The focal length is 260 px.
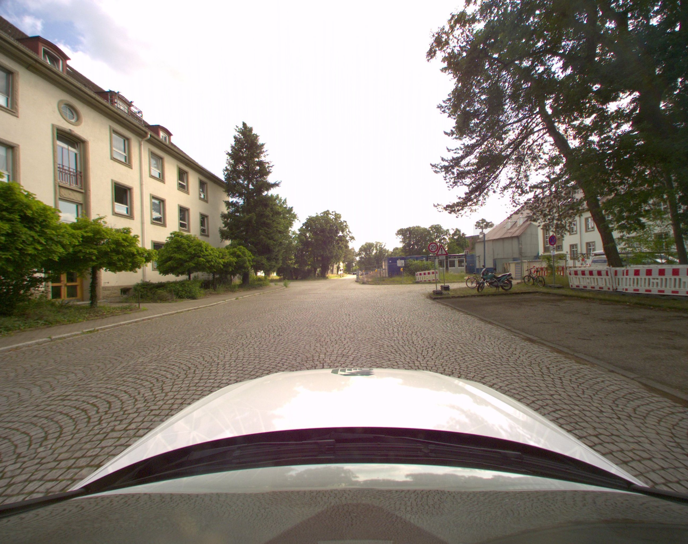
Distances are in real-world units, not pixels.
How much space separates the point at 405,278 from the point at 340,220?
39299mm

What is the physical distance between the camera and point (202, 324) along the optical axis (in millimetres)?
8098

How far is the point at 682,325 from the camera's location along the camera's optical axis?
19.2ft

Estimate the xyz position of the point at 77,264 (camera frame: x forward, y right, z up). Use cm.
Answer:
(1035, -1090, 25)

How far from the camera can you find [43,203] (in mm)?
7555

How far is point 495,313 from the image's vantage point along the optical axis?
861 centimetres

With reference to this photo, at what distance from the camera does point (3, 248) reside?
6.61 metres

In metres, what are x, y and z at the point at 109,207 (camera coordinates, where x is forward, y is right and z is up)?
(16.17, -15.04, 3.90)

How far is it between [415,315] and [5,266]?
37.7 ft

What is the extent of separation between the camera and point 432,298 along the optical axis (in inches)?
545

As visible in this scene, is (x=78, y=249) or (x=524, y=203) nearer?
(x=78, y=249)

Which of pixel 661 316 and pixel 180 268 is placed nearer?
pixel 661 316

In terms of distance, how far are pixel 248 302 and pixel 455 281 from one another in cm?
1757

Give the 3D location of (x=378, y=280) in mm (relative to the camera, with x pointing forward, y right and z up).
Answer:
(31692, 3639, -1248)

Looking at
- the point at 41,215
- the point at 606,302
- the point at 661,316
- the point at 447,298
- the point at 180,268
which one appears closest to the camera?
the point at 661,316

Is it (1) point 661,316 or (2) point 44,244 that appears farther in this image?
(2) point 44,244

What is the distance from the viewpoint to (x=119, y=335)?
287 inches

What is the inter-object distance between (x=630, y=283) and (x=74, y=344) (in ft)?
65.6

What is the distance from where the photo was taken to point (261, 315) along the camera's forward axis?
927 cm

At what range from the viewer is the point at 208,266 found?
18044 millimetres

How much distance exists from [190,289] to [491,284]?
18726mm

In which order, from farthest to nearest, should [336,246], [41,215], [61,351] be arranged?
1. [336,246]
2. [41,215]
3. [61,351]

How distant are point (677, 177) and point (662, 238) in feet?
25.2
